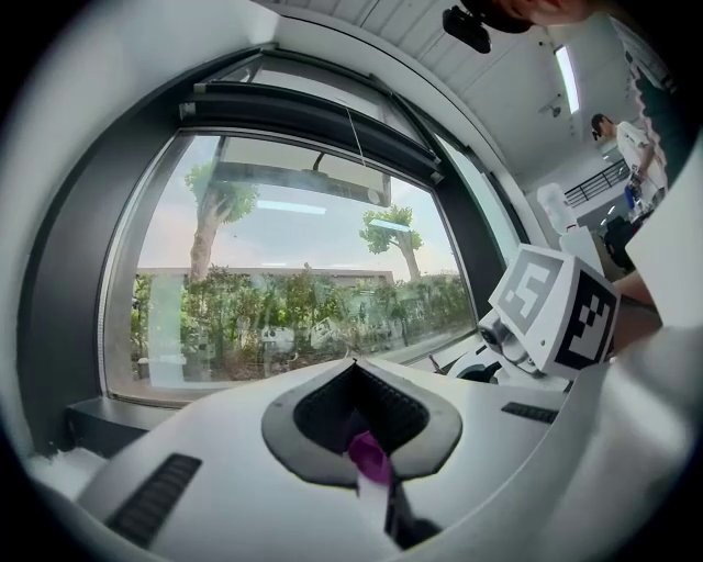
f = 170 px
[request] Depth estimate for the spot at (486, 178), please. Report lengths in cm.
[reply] 148.7
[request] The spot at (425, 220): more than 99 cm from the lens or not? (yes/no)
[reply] no
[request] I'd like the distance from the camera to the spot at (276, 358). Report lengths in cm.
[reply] 22.5
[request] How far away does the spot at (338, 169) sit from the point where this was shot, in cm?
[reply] 39.5
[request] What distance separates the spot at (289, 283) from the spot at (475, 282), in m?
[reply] 0.541
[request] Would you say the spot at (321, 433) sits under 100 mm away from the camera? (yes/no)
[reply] yes
